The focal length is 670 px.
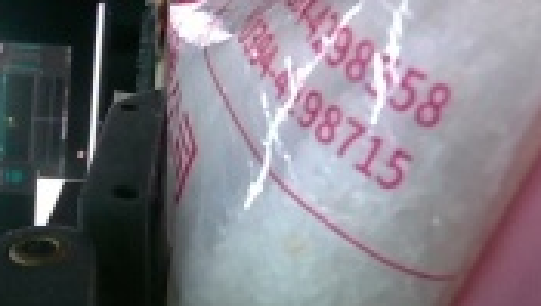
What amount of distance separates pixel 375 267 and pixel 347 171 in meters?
0.01

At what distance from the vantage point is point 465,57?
6.4 cm

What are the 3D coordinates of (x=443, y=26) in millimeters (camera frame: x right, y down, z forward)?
(16, -12, 65)

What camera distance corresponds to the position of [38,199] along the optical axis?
6.308 feet

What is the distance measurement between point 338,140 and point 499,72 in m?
0.02

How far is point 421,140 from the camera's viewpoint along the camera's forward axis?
66mm

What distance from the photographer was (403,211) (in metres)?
0.07

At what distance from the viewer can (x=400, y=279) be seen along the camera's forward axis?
68 mm

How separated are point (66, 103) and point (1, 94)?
0.621ft

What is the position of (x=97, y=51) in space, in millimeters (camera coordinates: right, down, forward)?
(-510, -300, 1938)

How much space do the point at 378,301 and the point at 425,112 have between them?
0.02 metres

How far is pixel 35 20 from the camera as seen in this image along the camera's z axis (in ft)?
6.28

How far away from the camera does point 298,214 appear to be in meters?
0.07

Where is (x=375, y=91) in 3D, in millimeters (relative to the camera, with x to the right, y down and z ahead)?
(10, -6, 67)

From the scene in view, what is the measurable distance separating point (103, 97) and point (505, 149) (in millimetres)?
1958

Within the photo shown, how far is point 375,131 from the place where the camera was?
0.222ft

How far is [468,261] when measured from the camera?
68mm
